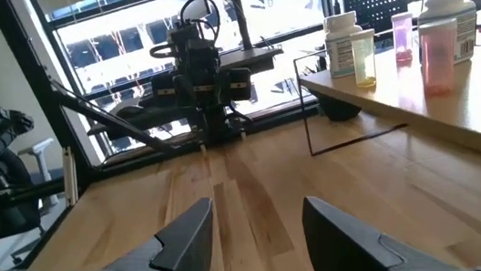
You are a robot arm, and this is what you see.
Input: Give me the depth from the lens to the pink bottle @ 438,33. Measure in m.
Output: 0.248 m.
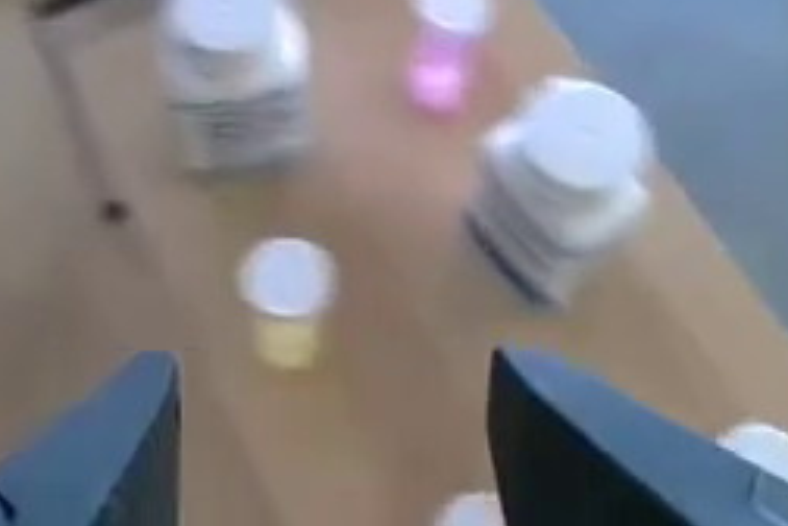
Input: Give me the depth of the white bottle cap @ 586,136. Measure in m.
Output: 0.312 m.
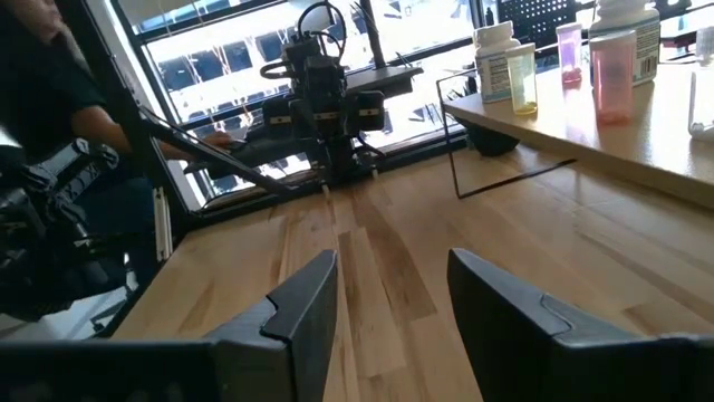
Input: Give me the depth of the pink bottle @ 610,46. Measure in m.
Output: 0.248 m.
